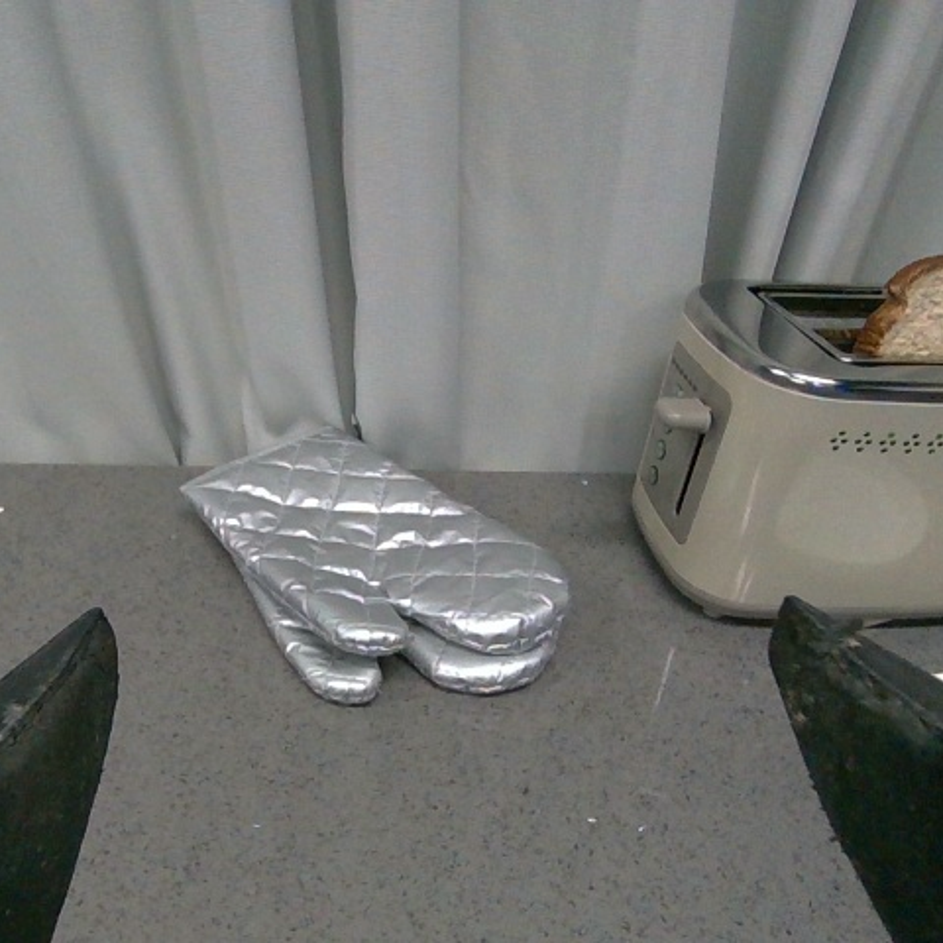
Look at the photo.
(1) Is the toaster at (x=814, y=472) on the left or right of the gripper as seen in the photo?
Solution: Right for the toaster at (x=814, y=472).
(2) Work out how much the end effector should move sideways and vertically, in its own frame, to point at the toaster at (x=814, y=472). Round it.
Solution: It's 25 cm to the right and 15 cm down.
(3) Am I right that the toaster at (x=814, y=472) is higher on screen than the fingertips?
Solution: Yes.
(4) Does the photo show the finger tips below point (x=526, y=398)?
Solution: Yes.
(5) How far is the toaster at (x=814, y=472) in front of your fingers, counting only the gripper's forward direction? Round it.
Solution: The toaster at (x=814, y=472) is 31 cm ahead.
